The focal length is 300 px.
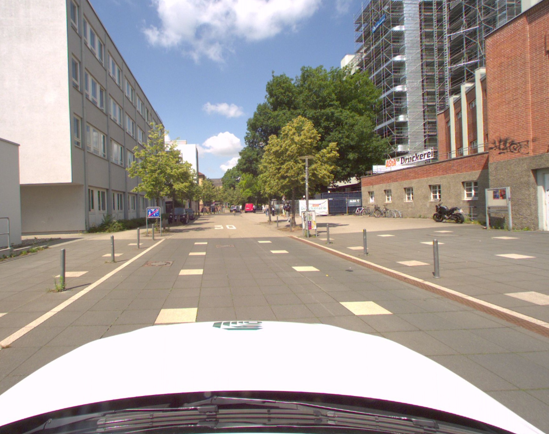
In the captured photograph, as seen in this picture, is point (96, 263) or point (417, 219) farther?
point (417, 219)

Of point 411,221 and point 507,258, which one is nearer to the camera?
point 507,258

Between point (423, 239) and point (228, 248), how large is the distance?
25.2 feet

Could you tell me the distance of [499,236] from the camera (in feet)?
41.7

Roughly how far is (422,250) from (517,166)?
788 cm

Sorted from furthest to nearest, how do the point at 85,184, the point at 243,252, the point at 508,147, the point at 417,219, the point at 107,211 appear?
the point at 417,219, the point at 107,211, the point at 85,184, the point at 508,147, the point at 243,252

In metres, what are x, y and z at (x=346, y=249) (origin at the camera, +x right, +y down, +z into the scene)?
(2.36, 1.09, 10.99)

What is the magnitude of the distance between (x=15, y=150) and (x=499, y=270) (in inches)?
672

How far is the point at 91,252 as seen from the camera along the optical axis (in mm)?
9769

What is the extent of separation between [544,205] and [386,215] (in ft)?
47.7

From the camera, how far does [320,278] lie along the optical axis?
22.0 feet

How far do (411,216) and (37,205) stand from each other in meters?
27.5

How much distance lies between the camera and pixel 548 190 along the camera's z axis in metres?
13.8

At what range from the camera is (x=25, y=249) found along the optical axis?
9454mm

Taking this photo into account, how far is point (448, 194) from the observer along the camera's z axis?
74.0 ft

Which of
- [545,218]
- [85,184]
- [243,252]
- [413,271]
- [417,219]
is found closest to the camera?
[413,271]

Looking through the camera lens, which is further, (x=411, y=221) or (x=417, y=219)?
(x=417, y=219)

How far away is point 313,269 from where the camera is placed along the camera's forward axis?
24.7 feet

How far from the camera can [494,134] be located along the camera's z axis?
1552 cm

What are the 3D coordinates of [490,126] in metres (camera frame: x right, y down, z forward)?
(9.91, -4.22, 15.65)

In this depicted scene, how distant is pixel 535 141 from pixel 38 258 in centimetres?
1917

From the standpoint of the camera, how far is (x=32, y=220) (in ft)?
56.7

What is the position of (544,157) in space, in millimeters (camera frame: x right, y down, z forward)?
(10448, -2366, 13507)
